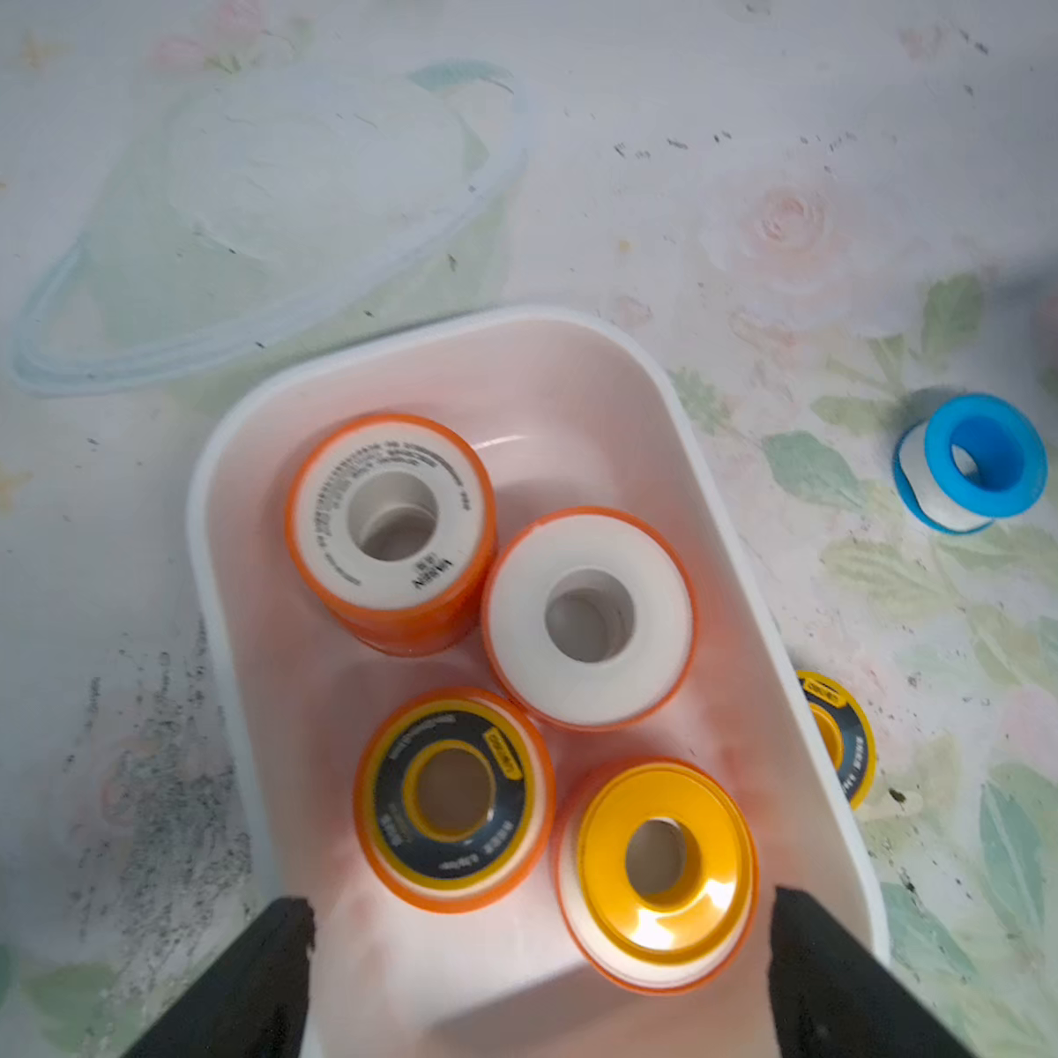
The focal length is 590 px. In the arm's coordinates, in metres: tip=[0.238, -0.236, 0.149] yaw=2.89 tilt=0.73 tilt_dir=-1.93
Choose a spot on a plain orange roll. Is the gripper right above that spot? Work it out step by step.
Plain orange roll: at (591, 618)
Spot straight below the gripper: (508, 814)
Gap right in the image ~ 0.030 m
Gap up in the image ~ 0.063 m
Image right, in the arm's axes = (cos(yaw), sin(yaw)) = (cos(2.89), sin(2.89)) = (-0.969, 0.249)
Image up, in the arm's axes = (-sin(yaw), cos(yaw)) = (-0.249, -0.969)
Move = gap right * image right + gap up * image up = 0.030 * (-0.969, 0.249) + 0.063 * (-0.249, -0.969) = (-0.045, -0.054) m
New position = tip + move = (0.238, -0.236) + (-0.045, -0.054) = (0.193, -0.290) m
Length of the move = sqrt((-0.045)**2 + (-0.054)**2) = 0.070 m
Lined up (within 0.02 m)? 0.070 >= 0.02, so no
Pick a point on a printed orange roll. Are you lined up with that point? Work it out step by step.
Printed orange roll: at (392, 532)
Spot straight below the gripper: (508, 814)
Gap right in the image ~ -0.044 m
Gap up in the image ~ 0.091 m
Image right, in the arm's axes = (cos(yaw), sin(yaw)) = (cos(2.89), sin(2.89)) = (-0.969, 0.249)
Image up, in the arm's axes = (-sin(yaw), cos(yaw)) = (-0.249, -0.969)
Move = gap right * image right + gap up * image up = -0.044 * (-0.969, 0.249) + 0.091 * (-0.249, -0.969) = (0.020, -0.099) m
New position = tip + move = (0.238, -0.236) + (0.020, -0.099) = (0.258, -0.335) m
Length of the move = sqrt(0.020**2 + (-0.099)**2) = 0.101 m
Lined up (within 0.02 m)? 0.101 >= 0.02, so no
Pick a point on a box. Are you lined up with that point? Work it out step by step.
Box: at (533, 384)
Spot straight below the gripper: (508, 814)
Gap right in the image ~ 0.008 m
Gap up in the image ~ 0.153 m
Image right, in the arm's axes = (cos(yaw), sin(yaw)) = (cos(2.89), sin(2.89)) = (-0.969, 0.249)
Image up, in the arm's axes = (-sin(yaw), cos(yaw)) = (-0.249, -0.969)
Move = gap right * image right + gap up * image up = 0.008 * (-0.969, 0.249) + 0.153 * (-0.249, -0.969) = (-0.046, -0.146) m
New position = tip + move = (0.238, -0.236) + (-0.046, -0.146) = (0.192, -0.382) m
Length of the move = sqrt((-0.046)**2 + (-0.146)**2) = 0.153 m
Lined up (within 0.02 m)? 0.153 >= 0.02, so no
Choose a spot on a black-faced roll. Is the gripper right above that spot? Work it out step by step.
Black-faced roll: at (455, 797)
Spot straight below the gripper: (508, 814)
Gap right in the image ~ -0.018 m
Gap up in the image ~ 0.005 m
Image right, in the arm's axes = (cos(yaw), sin(yaw)) = (cos(2.89), sin(2.89)) = (-0.969, 0.249)
Image up, in the arm's axes = (-sin(yaw), cos(yaw)) = (-0.249, -0.969)
Move = gap right * image right + gap up * image up = -0.018 * (-0.969, 0.249) + 0.005 * (-0.249, -0.969) = (0.016, -0.009) m
New position = tip + move = (0.238, -0.236) + (0.016, -0.009) = (0.254, -0.245) m
Length of the move = sqrt(0.016**2 + (-0.009)**2) = 0.018 m
Lined up (within 0.02 m)? 0.018 < 0.02, so yes
